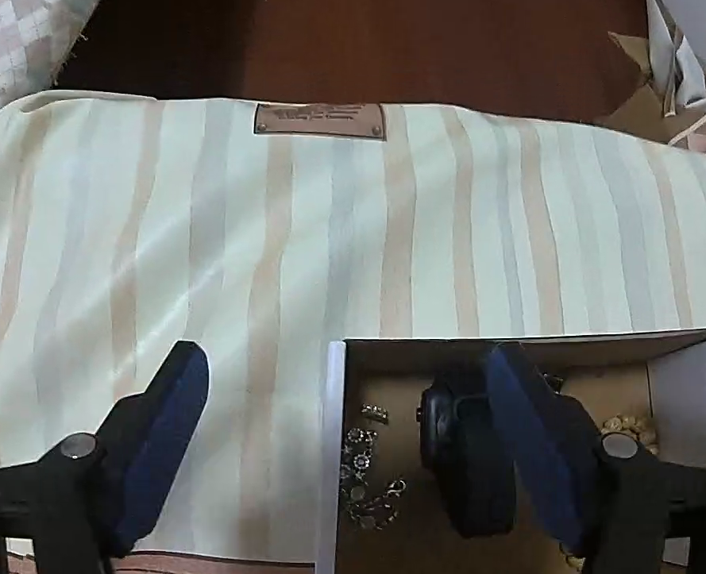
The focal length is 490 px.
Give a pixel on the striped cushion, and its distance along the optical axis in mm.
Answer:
[262, 252], 233 mm

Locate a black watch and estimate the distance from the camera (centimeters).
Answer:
(461, 442), 17.5 centimeters

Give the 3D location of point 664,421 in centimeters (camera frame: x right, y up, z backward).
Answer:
(16.3, -7.7, -21.4)

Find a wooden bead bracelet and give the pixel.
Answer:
(627, 426)

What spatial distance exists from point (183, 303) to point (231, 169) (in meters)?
0.076

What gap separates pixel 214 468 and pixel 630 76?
1128 mm

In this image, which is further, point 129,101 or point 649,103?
point 649,103

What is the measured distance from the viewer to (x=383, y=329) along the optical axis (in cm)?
23.0

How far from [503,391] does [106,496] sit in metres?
0.085

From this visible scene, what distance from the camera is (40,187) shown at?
240 mm

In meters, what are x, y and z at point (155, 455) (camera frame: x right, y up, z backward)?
(-0.037, -0.033, -0.084)

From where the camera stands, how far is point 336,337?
0.224m

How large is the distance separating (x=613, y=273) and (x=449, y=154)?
0.117 m

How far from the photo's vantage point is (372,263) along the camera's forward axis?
0.769 ft

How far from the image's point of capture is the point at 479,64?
87.1 cm

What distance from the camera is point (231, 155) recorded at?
0.248 meters

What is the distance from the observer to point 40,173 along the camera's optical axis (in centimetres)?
24.2

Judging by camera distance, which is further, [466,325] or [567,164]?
[567,164]

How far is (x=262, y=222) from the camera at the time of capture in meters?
0.239

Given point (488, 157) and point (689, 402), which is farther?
point (488, 157)
